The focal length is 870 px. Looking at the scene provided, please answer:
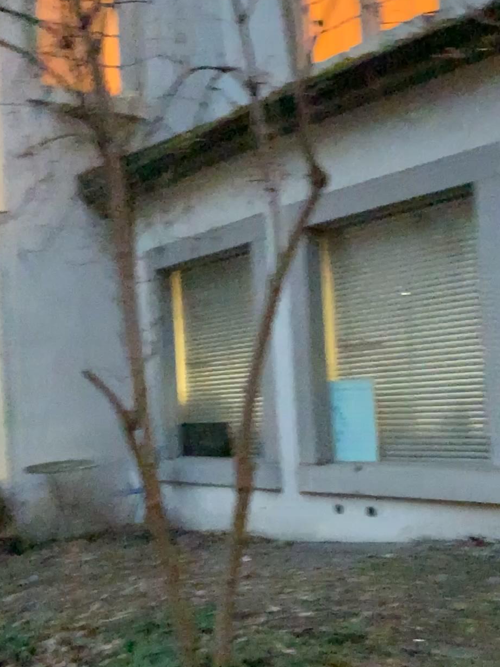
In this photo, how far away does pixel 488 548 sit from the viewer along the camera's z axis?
4.83m

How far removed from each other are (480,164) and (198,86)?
222 centimetres

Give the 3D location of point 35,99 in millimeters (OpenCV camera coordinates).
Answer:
(-841, -914, 3465)

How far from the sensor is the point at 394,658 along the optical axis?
3.27 metres

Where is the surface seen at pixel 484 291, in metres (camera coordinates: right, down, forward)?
(1.33, -0.24, 4.96)

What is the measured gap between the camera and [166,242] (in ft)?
12.1

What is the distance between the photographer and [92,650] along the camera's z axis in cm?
325

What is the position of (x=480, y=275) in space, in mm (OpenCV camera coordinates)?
(1316, -331, 4995)

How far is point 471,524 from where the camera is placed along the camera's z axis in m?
4.94

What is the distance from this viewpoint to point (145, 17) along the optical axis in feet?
10.1

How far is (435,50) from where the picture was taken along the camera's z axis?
3.52 metres

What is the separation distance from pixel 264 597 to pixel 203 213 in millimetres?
1878

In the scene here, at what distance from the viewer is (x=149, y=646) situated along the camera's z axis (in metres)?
3.17

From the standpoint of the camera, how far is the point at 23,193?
3.52 metres
